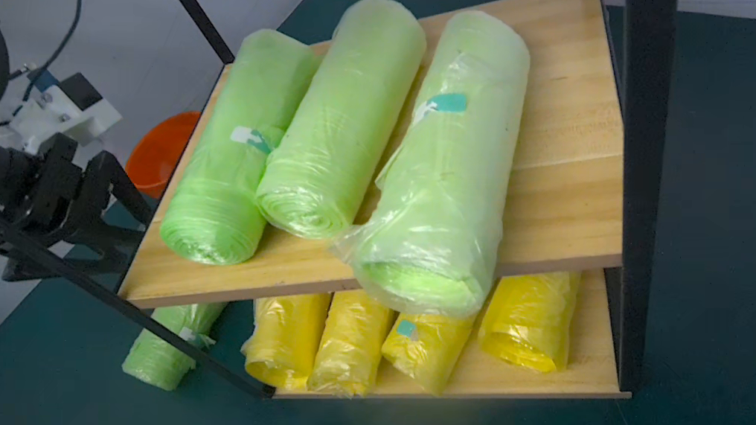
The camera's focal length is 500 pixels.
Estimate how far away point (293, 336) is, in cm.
40.0
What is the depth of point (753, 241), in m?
0.385
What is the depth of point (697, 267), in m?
0.387
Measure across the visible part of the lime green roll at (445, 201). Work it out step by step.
Physical size ≈ 15.1 cm
Edge pixels: (392, 307), (525, 45)
Size in pixels = sqrt((525 - 392)^2 + (307 - 45)^2) = 294 px
